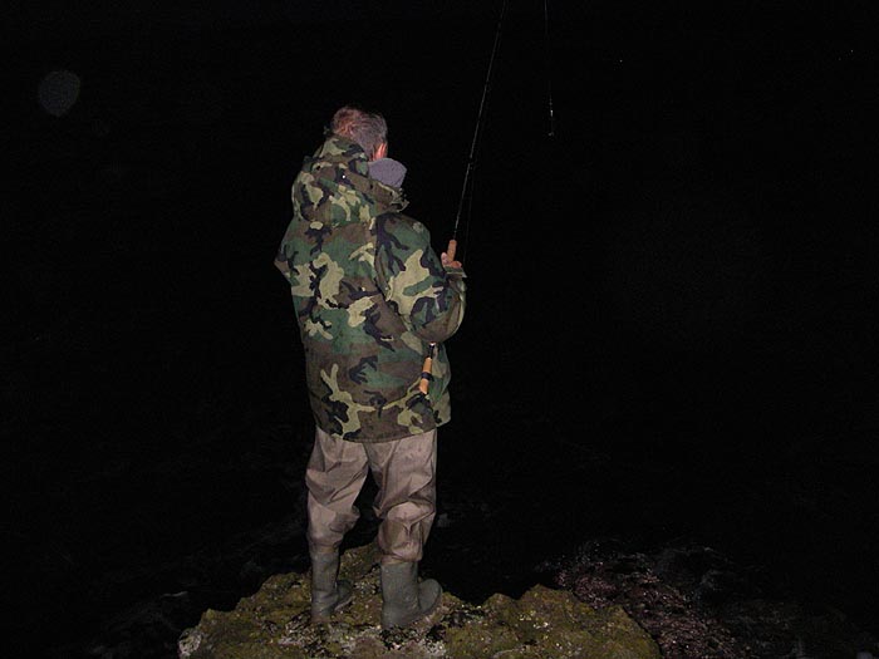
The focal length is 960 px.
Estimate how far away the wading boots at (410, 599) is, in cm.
343.2
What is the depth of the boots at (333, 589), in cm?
348.7
